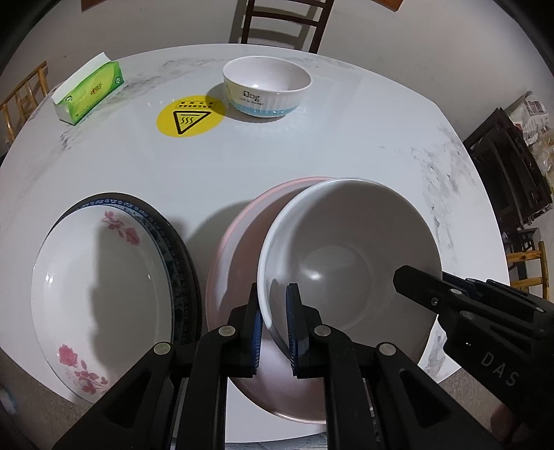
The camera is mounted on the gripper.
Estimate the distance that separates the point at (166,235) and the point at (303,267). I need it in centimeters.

My estimate is 11.0 cm.

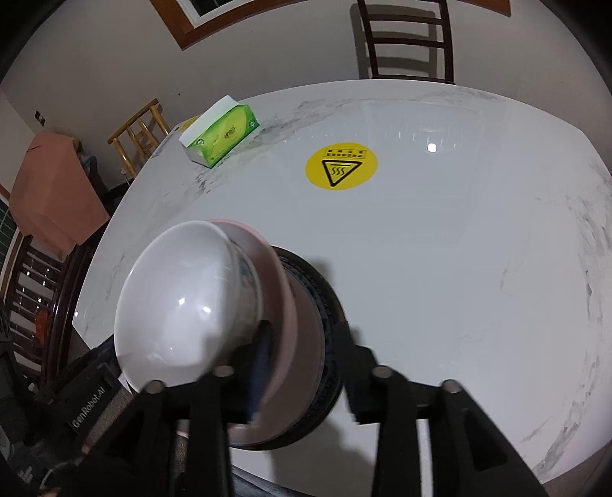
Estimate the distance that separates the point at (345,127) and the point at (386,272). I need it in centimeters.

My estimate is 25.5 cm.

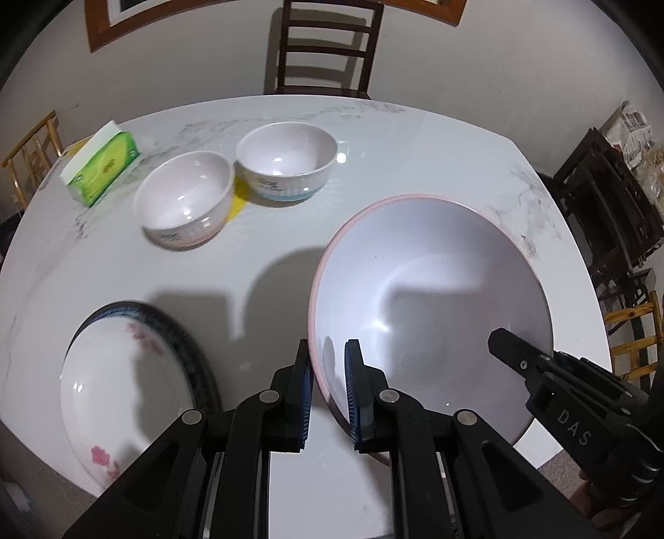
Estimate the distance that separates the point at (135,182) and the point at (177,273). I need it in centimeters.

My estimate is 20.8 cm.

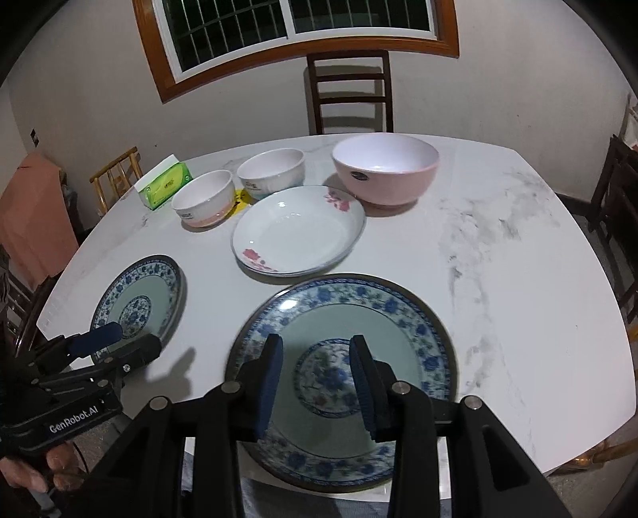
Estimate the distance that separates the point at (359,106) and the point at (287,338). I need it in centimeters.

My estimate is 114.6 cm.

